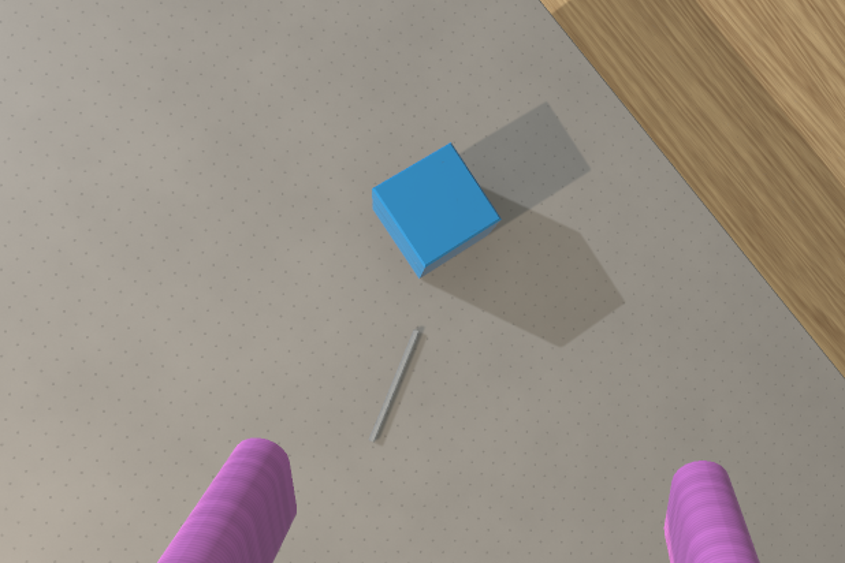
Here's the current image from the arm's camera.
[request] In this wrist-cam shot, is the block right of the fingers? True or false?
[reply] False.
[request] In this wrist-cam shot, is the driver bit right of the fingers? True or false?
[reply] False.
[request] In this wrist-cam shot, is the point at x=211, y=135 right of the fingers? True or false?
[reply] False.
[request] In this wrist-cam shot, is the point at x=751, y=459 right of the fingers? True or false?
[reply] True.
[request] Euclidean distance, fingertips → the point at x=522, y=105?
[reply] The point at x=522, y=105 is 0.373 m away.
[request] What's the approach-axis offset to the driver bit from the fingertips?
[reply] 0.249 m ahead.
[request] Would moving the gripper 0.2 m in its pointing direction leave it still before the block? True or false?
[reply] True.
